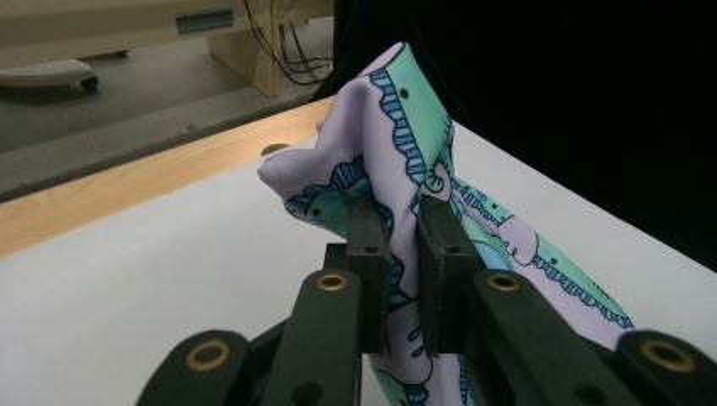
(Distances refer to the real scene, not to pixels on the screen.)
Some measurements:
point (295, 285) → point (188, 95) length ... 1550 mm
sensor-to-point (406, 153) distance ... 100 mm
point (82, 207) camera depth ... 375 mm
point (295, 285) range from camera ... 323 mm
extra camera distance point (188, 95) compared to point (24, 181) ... 469 mm
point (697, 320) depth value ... 352 mm
